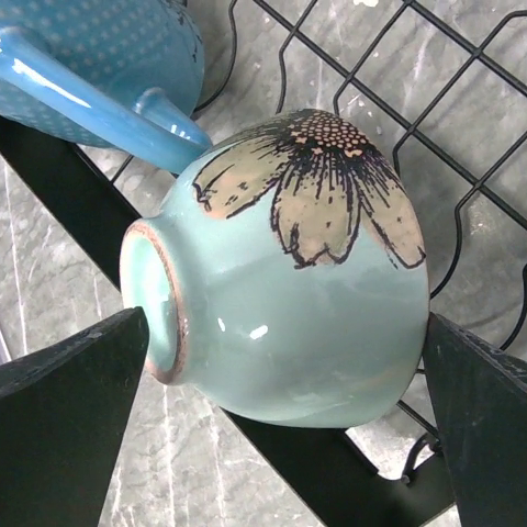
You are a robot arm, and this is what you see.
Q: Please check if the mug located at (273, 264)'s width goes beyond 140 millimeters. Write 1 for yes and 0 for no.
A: 0
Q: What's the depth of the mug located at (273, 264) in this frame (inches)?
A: Approx. 4.9 inches.
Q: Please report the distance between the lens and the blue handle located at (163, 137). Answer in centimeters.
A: Approx. 17.7 centimeters.
